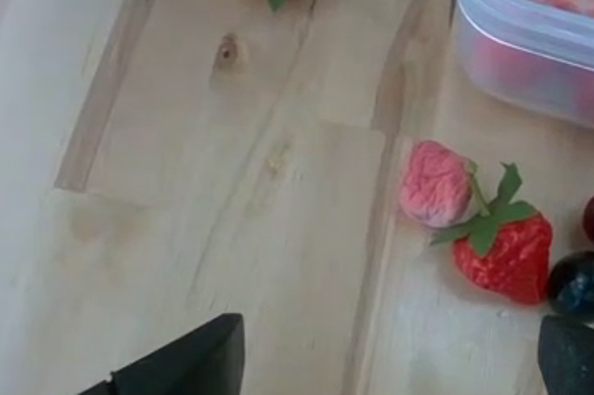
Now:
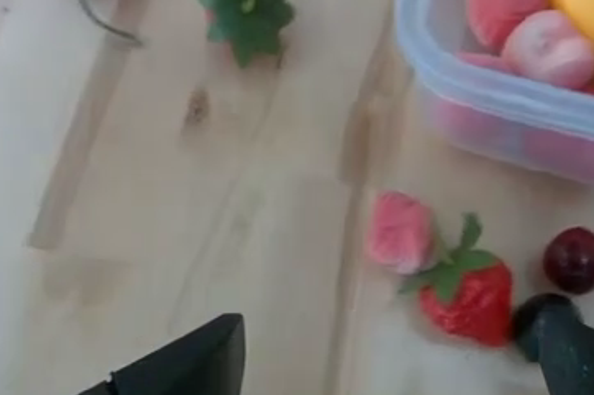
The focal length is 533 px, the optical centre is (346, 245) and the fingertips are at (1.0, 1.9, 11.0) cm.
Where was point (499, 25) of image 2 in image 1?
out of view
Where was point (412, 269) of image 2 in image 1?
[446, 222]
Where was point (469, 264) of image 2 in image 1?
[506, 216]
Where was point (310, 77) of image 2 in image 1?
[346, 20]
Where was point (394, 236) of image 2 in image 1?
[428, 188]
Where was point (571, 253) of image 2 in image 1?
out of view
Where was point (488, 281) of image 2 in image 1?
[526, 233]
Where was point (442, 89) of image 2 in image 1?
[484, 23]
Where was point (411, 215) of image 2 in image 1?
[446, 166]
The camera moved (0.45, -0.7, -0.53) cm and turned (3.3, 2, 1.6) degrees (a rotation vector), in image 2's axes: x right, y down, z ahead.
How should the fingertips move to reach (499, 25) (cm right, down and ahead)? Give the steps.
Same point in image 1: out of view, so can't triangulate
Depth ≈ 20.5 cm
Right of the camera = (x − centre x) × depth ÷ focal length = (499 − 346) × 20.5 ÷ 533 = 5.9 cm
Down from the camera = (y − centre y) × depth ÷ focal length = (25 − 245) × 20.5 ÷ 533 = -8.5 cm
Offset = (right, down, depth) − fingertips = (5.9, -8.5, 20.5) − (1.0, 1.9, 11.0) = (4.9, -10.4, 9.5) cm
Would the fingertips close on that exact spot? no
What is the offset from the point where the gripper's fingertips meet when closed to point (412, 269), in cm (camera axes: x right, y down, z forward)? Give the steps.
Same point in image 1: (446, 222)
Lens distortion: small
With the camera's turn undone = (446, 222) rotated by (-3.3, -2, -1.6) degrees = (427, 250)
Shift in y = 250 − 269 = -19 px
Pixels from centre = 250 − 245 = 5 px
Depth = (focal length × move down − pixels from centre × move ahead) ÷ shift = (533 × (-0.7) − 5 × (-0.53)) ÷ (-19) = (-373.1 − (-2.65)) ÷ (-19) = -370.45 ÷ (-19) = 19.5 cm
Right of the camera = (x − centre x) × depth ÷ focal length = (412 − 346) × 19.5 ÷ 533 = 2.4 cm
Down from the camera = (y − centre y) × depth ÷ focal length = (269 − 245) × 19.5 ÷ 533 = 0.9 cm
Offset = (right, down, depth) − fingertips = (2.4, 0.9, 19.5) − (1.0, 1.9, 11.0) = (1.4, -1.0, 8.5) cm
Would the fingertips close on that exact spot? no
